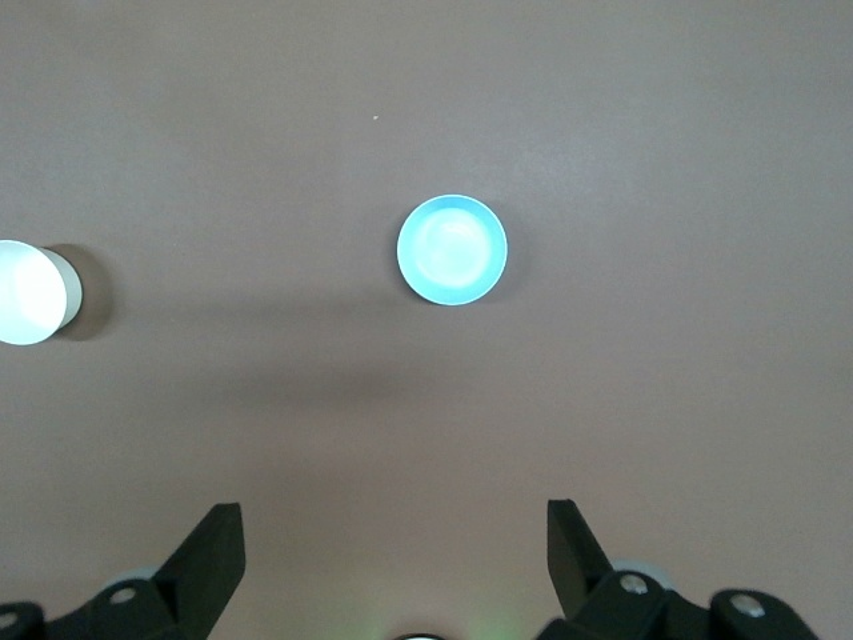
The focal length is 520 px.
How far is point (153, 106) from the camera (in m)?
0.584
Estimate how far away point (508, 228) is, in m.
0.596
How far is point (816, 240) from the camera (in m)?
0.585
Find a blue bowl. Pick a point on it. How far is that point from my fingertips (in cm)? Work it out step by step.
Where the fingertips would meet: at (395, 510), depth ~ 16.4 cm
Blue bowl: at (451, 243), depth ~ 59.5 cm
Ahead = object depth - fingertip depth = 59.5 - 16.4 = 43.1 cm
Right of the fingertips ~ 3.5 cm
Down from the fingertips ~ -15.0 cm
Distance = sqrt(ahead**2 + right**2 + down**2) = sqrt(43.1**2 + 3.5**2 + (-15.0)**2) = 45.8 cm
